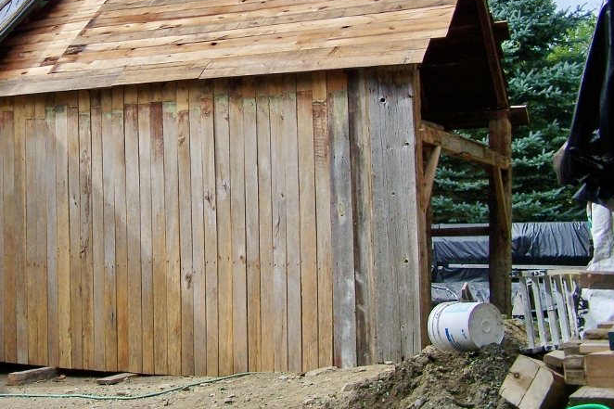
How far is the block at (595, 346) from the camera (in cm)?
517.4
